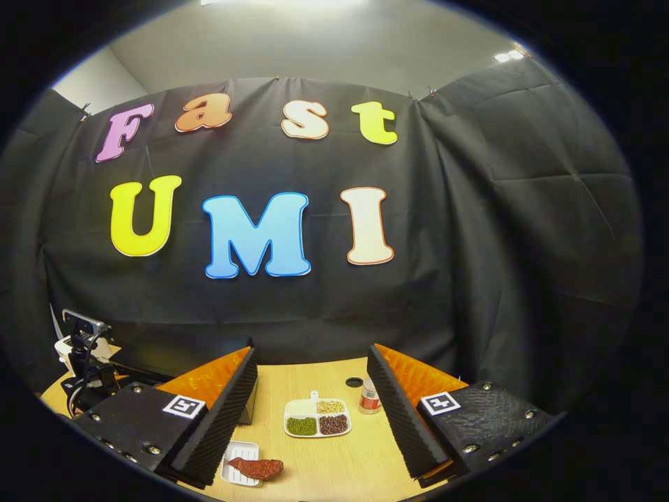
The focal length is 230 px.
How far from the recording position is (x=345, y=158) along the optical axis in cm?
72.5

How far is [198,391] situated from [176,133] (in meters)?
0.907

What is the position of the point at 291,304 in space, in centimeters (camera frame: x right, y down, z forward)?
(-13.2, 18.9, 66.8)

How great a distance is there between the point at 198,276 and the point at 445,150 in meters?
1.034

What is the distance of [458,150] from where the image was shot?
0.666 meters

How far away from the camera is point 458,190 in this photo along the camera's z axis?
27.36 inches

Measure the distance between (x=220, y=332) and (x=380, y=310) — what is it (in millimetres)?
544

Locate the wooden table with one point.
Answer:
(349, 467)

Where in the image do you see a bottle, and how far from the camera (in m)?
[369,399], 0.395 m

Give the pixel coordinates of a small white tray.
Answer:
(235,474)

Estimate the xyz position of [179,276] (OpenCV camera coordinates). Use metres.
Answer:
(-0.489, 0.091, 0.579)

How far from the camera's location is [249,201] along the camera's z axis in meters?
0.645

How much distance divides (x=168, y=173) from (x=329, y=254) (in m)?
0.644

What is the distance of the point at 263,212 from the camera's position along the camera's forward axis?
2.151ft

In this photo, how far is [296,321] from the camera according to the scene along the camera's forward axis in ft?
2.194

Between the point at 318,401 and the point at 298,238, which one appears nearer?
the point at 318,401

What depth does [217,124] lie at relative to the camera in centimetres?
59.8

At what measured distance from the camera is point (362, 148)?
2.426 ft

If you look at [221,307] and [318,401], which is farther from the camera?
[221,307]
